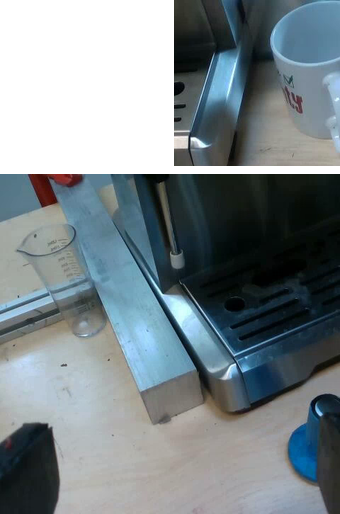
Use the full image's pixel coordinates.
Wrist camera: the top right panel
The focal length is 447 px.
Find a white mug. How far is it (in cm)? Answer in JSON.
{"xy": [319, 65], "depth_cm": 34.3}
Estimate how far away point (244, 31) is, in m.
0.467
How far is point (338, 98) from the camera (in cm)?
33.8
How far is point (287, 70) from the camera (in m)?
0.362
